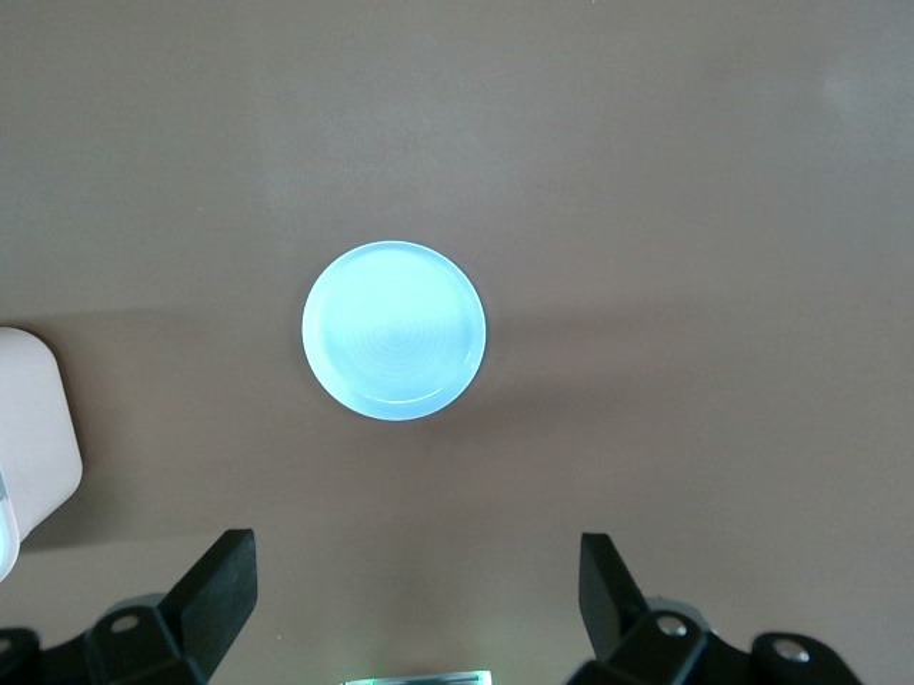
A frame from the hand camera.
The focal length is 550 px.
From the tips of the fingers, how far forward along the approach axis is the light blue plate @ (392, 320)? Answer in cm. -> Approx. 41.3 cm.
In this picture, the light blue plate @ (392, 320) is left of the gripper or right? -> Left.
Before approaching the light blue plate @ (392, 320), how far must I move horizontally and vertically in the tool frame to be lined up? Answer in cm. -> 5.6 cm left and 3.7 cm up.
